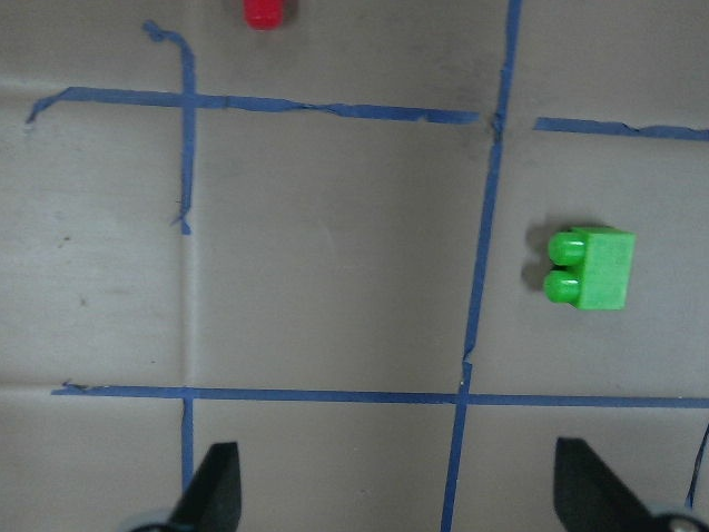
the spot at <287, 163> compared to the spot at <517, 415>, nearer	The spot at <287, 163>
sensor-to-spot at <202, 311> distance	0.431 m
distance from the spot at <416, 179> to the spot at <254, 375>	0.216 m
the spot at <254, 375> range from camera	0.448 m
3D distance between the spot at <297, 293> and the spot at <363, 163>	0.120 m
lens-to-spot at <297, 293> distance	0.432 m
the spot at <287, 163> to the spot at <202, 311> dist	0.142 m
